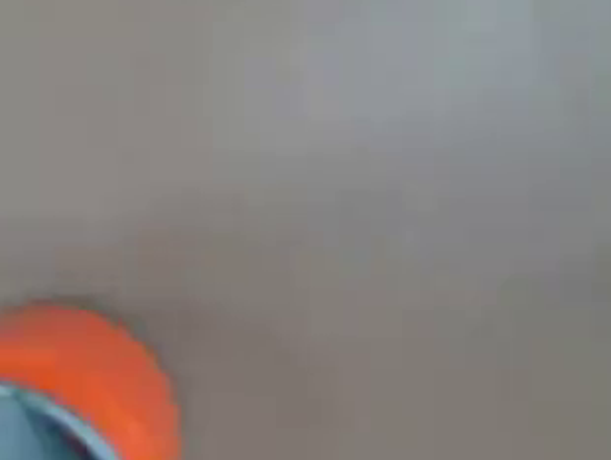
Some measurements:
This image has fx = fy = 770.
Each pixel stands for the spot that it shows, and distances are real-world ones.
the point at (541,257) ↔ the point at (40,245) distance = 0.344 m.
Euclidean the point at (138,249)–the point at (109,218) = 0.030 m.
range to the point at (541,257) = 0.553 m.
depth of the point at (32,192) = 0.502 m.
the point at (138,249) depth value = 0.514 m.
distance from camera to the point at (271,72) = 0.522 m.
